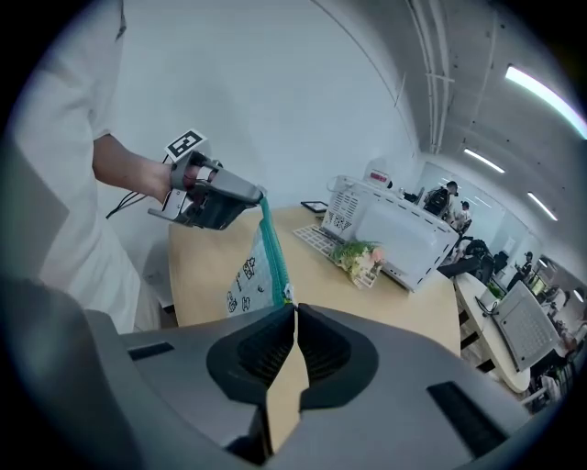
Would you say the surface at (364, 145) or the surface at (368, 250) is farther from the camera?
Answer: the surface at (364, 145)
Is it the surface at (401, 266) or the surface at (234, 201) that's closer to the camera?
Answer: the surface at (234, 201)
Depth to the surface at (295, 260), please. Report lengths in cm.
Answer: 43.8 cm
